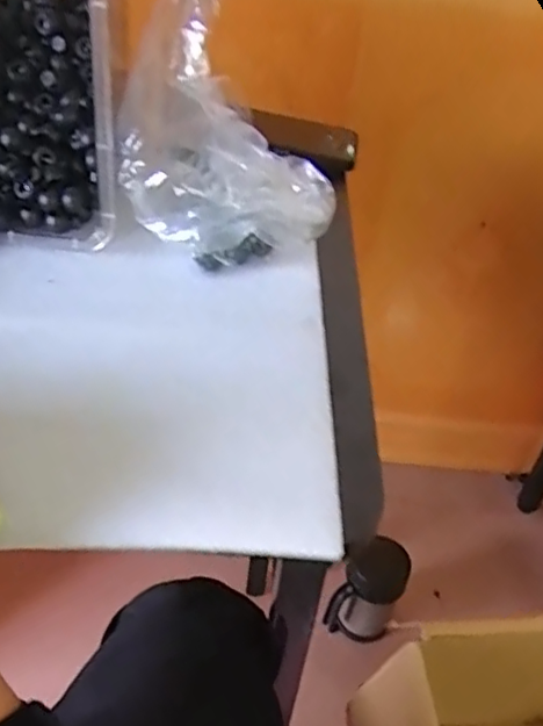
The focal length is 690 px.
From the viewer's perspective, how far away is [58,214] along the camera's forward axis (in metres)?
0.458

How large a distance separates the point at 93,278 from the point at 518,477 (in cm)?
107.5

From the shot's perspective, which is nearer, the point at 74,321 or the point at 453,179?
the point at 74,321

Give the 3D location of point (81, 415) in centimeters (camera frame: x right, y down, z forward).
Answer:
(-10.1, 2.8, 36.6)

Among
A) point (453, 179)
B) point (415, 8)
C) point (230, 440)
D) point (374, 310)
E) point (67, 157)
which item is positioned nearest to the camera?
point (230, 440)

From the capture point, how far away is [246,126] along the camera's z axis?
0.471m

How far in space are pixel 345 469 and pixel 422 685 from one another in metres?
0.180

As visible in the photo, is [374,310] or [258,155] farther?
[374,310]

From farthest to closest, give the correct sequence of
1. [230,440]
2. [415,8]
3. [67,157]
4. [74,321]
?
[415,8] → [67,157] → [74,321] → [230,440]

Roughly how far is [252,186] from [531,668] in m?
0.401

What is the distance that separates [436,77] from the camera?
0.934 meters

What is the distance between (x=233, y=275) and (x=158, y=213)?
6.3 cm

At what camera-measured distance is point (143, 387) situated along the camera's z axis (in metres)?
0.378

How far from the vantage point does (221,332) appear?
1.352 feet

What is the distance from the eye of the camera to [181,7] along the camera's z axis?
50.6 cm

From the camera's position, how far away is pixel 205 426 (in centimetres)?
35.9

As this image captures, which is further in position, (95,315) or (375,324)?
(375,324)

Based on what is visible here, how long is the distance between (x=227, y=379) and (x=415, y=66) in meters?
0.698

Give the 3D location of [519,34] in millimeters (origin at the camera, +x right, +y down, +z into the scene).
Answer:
(322, -427, 919)

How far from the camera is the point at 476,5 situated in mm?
901

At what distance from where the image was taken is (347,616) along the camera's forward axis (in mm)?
995

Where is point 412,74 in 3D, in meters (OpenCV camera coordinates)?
(0.185, -0.378, 0.925)

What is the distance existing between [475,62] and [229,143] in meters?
0.589
